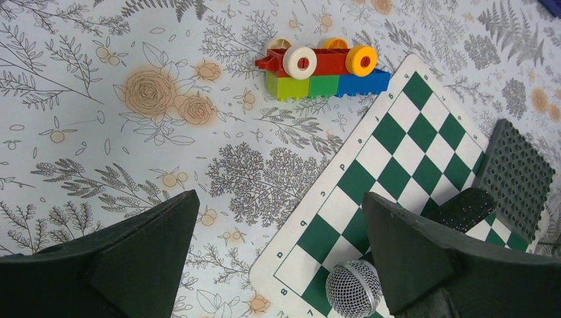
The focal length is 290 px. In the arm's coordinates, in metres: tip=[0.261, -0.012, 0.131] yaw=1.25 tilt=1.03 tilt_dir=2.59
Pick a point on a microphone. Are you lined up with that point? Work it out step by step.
Microphone: at (353, 288)
Spot straight below the gripper: (231, 196)
Gap right in the picture ≈ 0.100 m
Gap up in the picture ≈ -0.079 m
Picture right, in the arm's axes = (cos(yaw), sin(yaw)) = (cos(1.25), sin(1.25)) = (0.315, 0.949)
Picture up, in the arm's axes = (-sin(yaw), cos(yaw)) = (-0.949, 0.315)
Move = gap right × picture right + gap up × picture up = 0.100 × (0.315, 0.949) + (-0.079) × (-0.949, 0.315) = (0.106, 0.070) m
Target = tip + move = (0.261, -0.012) + (0.106, 0.070) = (0.367, 0.058) m
Length of the move = √(0.106² + 0.070²) = 0.127 m
Lined up (within 0.02 m)? 0.127 ≥ 0.02, so no
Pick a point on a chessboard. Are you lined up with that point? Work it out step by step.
Chessboard: at (407, 158)
Spot straight below the gripper: (231, 196)
Gap right in the picture ≈ 0.209 m
Gap up in the picture ≈ 0.046 m
Picture right, in the arm's axes = (cos(yaw), sin(yaw)) = (cos(1.25), sin(1.25)) = (0.315, 0.949)
Picture up, in the arm's axes = (-sin(yaw), cos(yaw)) = (-0.949, 0.315)
Move = gap right × picture right + gap up × picture up = 0.209 × (0.315, 0.949) + 0.046 × (-0.949, 0.315) = (0.022, 0.213) m
Target = tip + move = (0.261, -0.012) + (0.022, 0.213) = (0.283, 0.201) m
Length of the move = √(0.022² + 0.213²) = 0.214 m
Lined up (within 0.02 m)? 0.214 ≥ 0.02, so no
